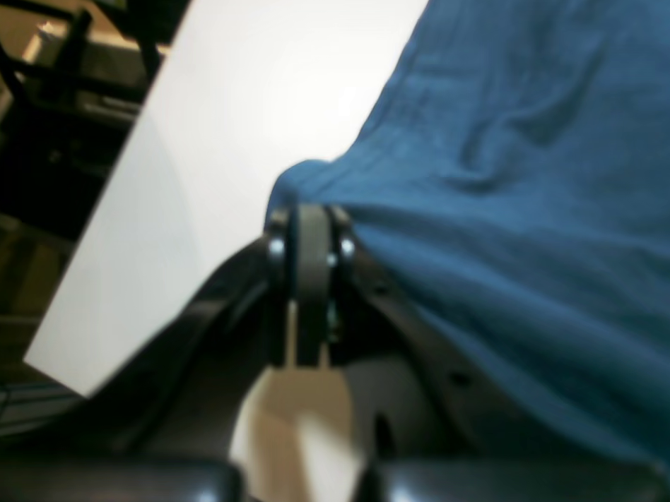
(1) Which is nearer to the camera, would you say: the spot at pixel (502,272) or the spot at pixel (37,354)?
Solution: The spot at pixel (502,272)
(2) I'd like the distance from the camera to the spot at pixel (240,102). (Unit: cm)
Solution: 26.6 cm
(3) From the camera's point of view, how much farther is the spot at pixel (444,57) than the spot at pixel (162,350) in cm?
Solution: 17.7 cm
(4) Next: the spot at pixel (145,333) or the spot at pixel (556,274), which is closer to the camera?
Solution: The spot at pixel (556,274)
(5) In three-dimensional space, how far apart are the spot at pixel (37,354) and the spot at pixel (162,350) in cm?
Solution: 25.3 cm
(6) What is the distance between the spot at pixel (145,333) and the spot at pixel (502,272), measured point to point in cm?
Solution: 20.6 cm
